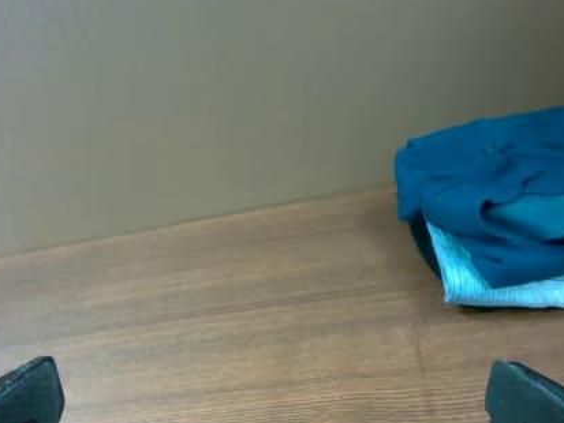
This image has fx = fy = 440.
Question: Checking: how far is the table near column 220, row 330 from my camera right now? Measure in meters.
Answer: ~0.416 m

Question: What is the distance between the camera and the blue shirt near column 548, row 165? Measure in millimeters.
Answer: ~381 mm

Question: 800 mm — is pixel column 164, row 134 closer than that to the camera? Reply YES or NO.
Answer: YES

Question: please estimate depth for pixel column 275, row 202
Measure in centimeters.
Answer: ~63.9 cm

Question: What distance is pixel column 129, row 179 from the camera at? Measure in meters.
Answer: ~0.621 m

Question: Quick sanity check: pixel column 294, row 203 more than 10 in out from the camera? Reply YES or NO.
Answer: YES

